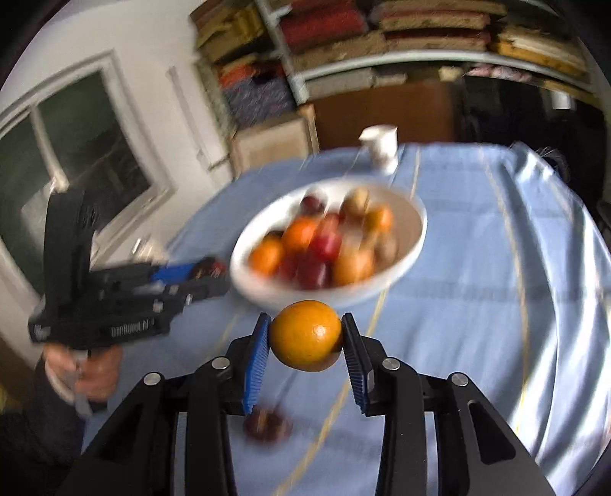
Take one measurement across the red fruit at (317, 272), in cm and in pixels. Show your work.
True size: about 3.5 cm
Edge pixels: (297, 268), (330, 275)
Size in the image = sqrt((330 - 297)^2 + (275 - 268)^2) = 34 px
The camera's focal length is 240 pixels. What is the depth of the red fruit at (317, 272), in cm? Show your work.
Depth = focal length * true size / size in the image = 240 * 3.5 / 34 = 24.7 cm
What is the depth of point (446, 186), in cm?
34.8
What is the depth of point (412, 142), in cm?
105.6
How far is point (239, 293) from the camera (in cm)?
31.1
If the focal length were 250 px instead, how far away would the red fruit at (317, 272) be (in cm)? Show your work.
Depth = focal length * true size / size in the image = 250 * 3.5 / 34 = 25.7 cm
